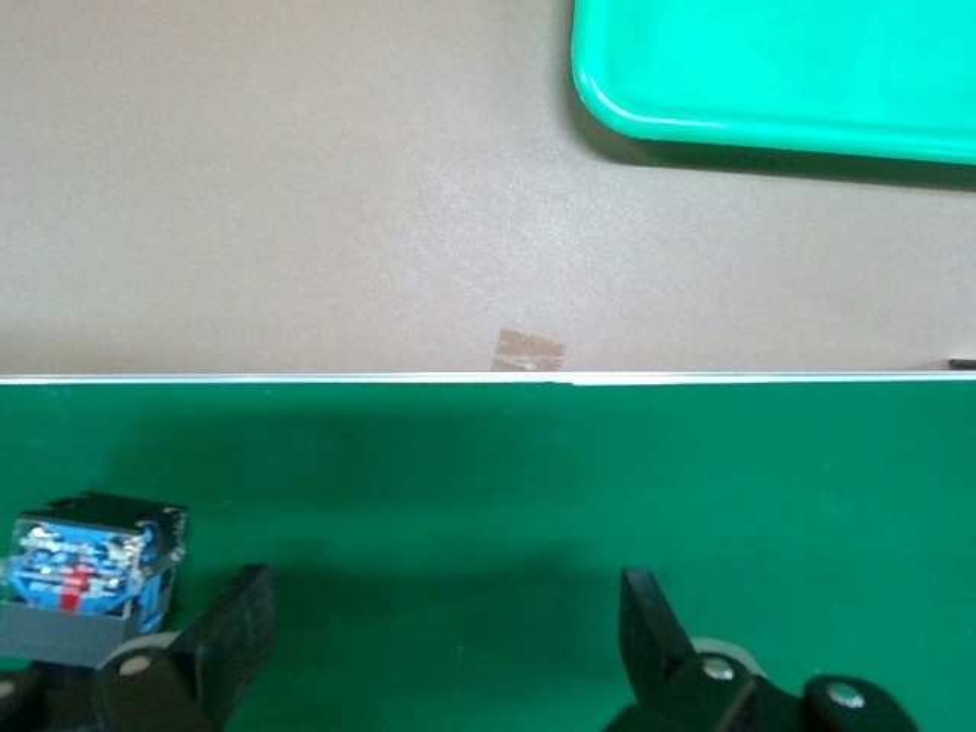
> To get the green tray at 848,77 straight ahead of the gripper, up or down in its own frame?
up
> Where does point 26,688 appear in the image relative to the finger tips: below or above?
below
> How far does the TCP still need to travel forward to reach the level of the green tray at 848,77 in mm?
108
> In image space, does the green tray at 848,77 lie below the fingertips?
no
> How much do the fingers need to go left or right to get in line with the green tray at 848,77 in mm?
right: 166
